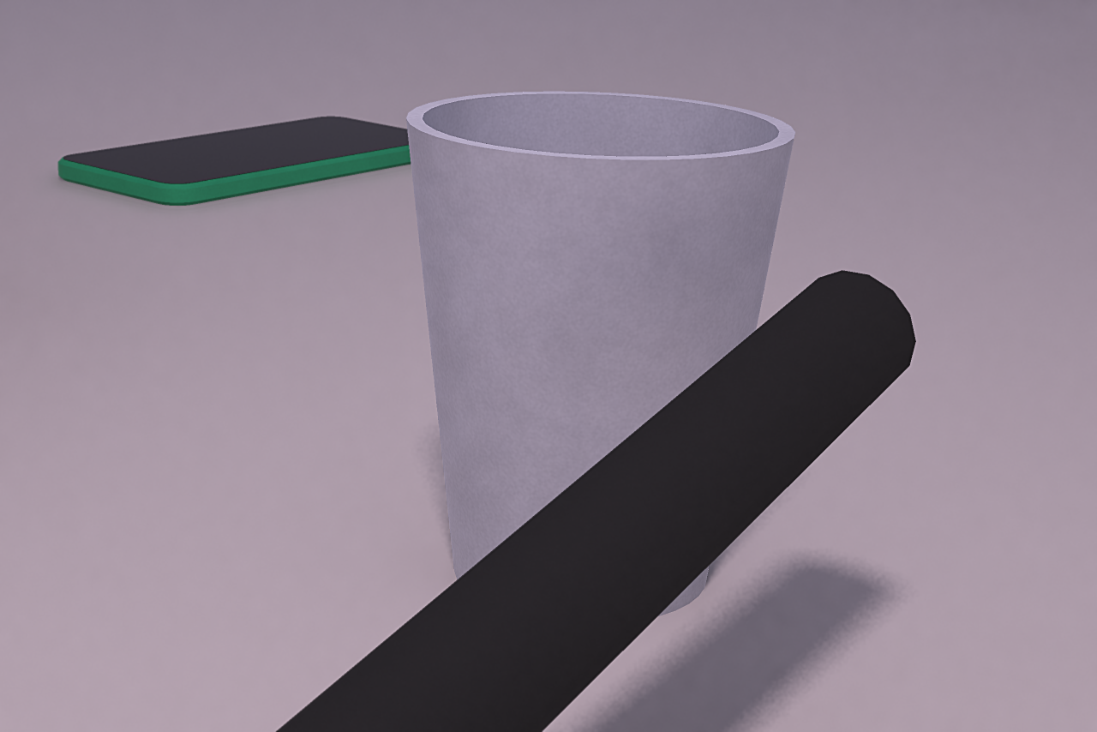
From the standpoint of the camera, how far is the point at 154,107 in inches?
34.97

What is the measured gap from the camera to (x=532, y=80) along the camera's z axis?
101.3 centimetres

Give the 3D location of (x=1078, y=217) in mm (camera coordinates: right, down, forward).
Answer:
(204, -57, 729)

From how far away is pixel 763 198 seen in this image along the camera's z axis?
0.340 m

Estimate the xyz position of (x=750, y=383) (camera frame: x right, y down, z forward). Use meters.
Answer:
(0.030, 0.003, 0.285)

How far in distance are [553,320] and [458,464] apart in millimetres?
42

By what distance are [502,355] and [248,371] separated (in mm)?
176

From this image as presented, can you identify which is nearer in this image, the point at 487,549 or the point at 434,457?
the point at 487,549

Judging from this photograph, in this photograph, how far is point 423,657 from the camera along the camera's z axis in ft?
0.740

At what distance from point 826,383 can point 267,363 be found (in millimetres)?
248

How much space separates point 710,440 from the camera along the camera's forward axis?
10.70 inches

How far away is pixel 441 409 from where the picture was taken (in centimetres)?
36.3

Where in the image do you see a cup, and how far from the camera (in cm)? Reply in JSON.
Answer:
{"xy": [579, 279], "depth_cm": 33.1}

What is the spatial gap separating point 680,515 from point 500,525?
0.331 feet

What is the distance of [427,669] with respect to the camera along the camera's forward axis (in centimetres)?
22.4

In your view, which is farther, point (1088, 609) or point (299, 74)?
point (299, 74)

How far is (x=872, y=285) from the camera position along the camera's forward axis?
0.315m
